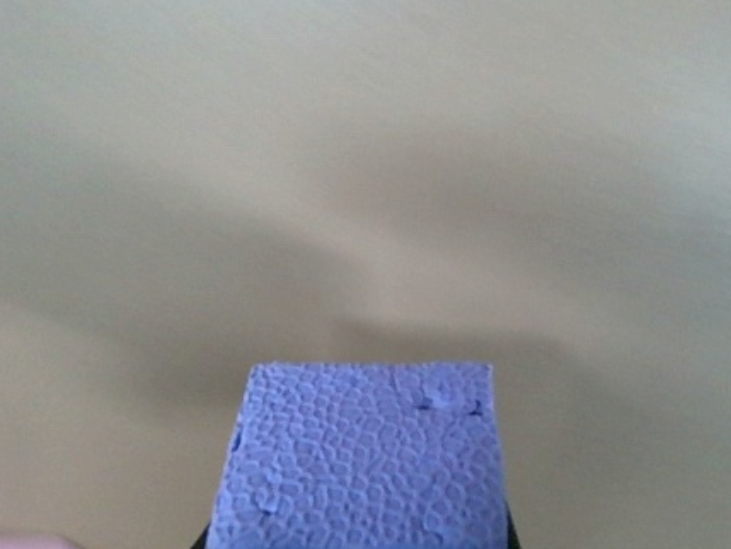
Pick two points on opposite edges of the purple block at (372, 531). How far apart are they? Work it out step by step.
Physical size ≈ 5.5 cm
Opposite edges: (210, 531), (505, 531)
Size in the image = 505 - 210 = 295 px
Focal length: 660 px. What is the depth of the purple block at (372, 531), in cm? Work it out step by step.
Depth = focal length · physical size / size in the image = 660 · 5.5 / 295 = 12.3 cm
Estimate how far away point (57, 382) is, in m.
0.249
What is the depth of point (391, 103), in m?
0.212
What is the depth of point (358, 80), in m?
0.210
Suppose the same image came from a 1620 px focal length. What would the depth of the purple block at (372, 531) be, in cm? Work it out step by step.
Depth = focal length · physical size / size in the image = 1620 · 5.5 / 295 = 30.2 cm
